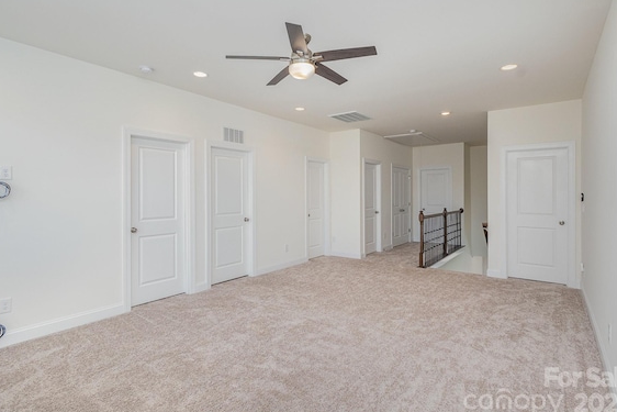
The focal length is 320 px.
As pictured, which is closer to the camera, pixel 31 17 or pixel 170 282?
pixel 31 17

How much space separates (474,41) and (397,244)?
19.3ft

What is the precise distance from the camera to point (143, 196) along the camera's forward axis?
3851mm

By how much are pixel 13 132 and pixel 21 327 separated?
1.75m

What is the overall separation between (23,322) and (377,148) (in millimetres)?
6283

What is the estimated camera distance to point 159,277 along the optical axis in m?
4.05

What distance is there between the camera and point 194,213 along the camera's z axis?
4.31 m

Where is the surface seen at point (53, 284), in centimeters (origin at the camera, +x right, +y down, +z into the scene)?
(-245, 74, 309)

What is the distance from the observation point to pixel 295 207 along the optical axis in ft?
19.6

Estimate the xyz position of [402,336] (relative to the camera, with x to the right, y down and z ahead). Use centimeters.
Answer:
(86, 120, 300)

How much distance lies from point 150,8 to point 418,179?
784 centimetres

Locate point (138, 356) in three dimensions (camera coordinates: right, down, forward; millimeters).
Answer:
(-1394, 1231, 2669)

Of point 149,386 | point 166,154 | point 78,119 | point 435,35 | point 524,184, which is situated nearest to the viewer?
point 149,386

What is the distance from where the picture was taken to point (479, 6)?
227 cm

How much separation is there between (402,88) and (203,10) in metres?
2.59

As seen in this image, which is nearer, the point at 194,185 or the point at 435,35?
the point at 435,35

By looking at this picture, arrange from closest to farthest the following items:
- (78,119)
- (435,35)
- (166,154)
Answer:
(435,35) → (78,119) → (166,154)

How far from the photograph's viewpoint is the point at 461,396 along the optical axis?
2139mm

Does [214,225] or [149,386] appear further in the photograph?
[214,225]

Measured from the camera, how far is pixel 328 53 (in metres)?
2.22

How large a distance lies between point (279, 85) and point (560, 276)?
4790 millimetres

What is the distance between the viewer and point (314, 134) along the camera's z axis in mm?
6393

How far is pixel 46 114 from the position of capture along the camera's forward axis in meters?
3.01
